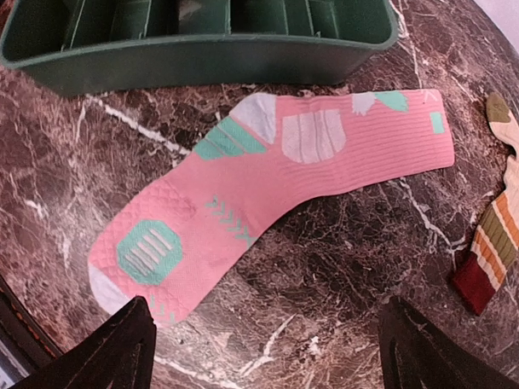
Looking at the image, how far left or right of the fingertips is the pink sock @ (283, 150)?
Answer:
0.5 in right.
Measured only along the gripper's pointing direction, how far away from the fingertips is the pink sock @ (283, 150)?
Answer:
Around 6.2 in to go.
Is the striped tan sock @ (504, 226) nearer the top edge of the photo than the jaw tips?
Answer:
Yes.
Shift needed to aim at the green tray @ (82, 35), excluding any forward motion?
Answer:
Go 5.6 in left and 4.5 in up.
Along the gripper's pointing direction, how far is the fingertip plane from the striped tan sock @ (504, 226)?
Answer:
Estimated 6.2 in.
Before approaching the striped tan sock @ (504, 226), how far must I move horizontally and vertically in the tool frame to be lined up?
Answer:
It's 11.2 in right and 2.9 in down.
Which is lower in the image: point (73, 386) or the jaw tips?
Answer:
In the image, point (73, 386) appears lower than the jaw tips.
